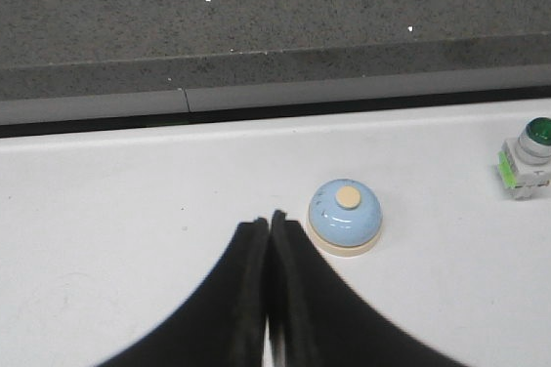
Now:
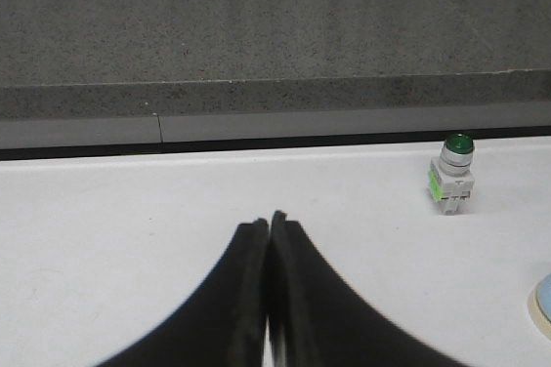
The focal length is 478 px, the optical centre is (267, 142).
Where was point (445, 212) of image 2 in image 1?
[517, 198]
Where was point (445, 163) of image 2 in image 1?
[524, 151]
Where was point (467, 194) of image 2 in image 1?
[546, 183]
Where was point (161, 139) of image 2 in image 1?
[189, 109]
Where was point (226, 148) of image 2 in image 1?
[261, 117]
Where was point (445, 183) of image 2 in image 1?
[520, 173]
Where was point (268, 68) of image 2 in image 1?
[309, 32]
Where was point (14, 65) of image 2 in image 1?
[17, 37]
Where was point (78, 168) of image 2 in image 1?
[101, 147]
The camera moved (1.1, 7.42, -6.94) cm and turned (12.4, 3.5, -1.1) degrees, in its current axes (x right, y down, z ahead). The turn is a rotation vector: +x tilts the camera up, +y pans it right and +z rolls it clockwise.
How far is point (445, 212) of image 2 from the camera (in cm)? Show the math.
In image 1: (517, 198)
Lens distortion: small
Corrected for the turn = (517, 198) rotated by (-12.4, -3.5, 1.1) degrees = (490, 309)
Parallax in y = 309 − 212 = 97 px
Pixels from centre = 309 − 142 = 167 px
Depth = (focal length × move down − pixels from centre × move ahead) ÷ parallax = (478 × 7.42 − 167 × (-6.94)) ÷ 97 = (3546.76 − (-1158.98)) ÷ 97 = 4705.74 ÷ 97 = 48.5 cm
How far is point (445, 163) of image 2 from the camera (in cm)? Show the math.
In image 1: (524, 151)
Lens distortion: small
Corrected for the turn = (524, 151) rotated by (-12.4, -3.5, 1.1) degrees = (493, 259)
Parallax in y = 259 − 163 = 96 px
Pixels from centre = 259 − 142 = 117 px
Depth = (focal length × move down − pixels from centre × move ahead) ÷ parallax = (478 × 7.42 − 117 × (-6.94)) ÷ 96 = (3546.76 − (-811.98)) ÷ 96 = 4358.74 ÷ 96 = 45.4 cm
